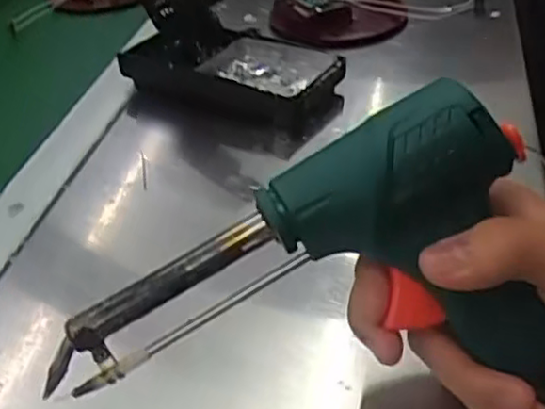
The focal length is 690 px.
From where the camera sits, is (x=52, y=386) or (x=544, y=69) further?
(x=544, y=69)

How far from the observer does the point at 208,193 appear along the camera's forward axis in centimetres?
61.5

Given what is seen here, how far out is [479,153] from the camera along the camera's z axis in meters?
0.246

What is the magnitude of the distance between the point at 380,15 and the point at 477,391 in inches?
17.41

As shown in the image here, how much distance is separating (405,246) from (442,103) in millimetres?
53

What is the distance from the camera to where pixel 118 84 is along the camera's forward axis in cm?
56.8

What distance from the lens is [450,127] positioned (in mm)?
240

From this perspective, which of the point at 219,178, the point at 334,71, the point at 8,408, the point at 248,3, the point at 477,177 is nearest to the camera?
the point at 477,177

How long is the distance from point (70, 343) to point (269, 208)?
0.087 metres

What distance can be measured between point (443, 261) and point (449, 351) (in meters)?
0.044

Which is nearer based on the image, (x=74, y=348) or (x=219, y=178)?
(x=74, y=348)

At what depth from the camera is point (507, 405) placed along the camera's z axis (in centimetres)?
25.3

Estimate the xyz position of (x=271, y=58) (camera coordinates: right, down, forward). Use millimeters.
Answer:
(-1, -118, 559)

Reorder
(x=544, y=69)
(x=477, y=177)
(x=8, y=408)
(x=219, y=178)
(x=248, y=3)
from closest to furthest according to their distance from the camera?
(x=477, y=177) → (x=8, y=408) → (x=219, y=178) → (x=248, y=3) → (x=544, y=69)

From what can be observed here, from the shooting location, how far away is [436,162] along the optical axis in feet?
0.789

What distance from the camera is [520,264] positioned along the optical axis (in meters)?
0.237

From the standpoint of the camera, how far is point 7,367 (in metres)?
0.326

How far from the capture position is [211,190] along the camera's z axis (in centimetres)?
61.5

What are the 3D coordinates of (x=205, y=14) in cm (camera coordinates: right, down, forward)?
(-5.4, -15.4, 55.4)

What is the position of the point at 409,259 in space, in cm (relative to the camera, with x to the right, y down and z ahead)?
(5.1, 2.0, 25.7)

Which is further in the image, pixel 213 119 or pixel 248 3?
pixel 248 3

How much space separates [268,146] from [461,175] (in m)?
0.252

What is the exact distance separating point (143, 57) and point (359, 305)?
1.097 ft
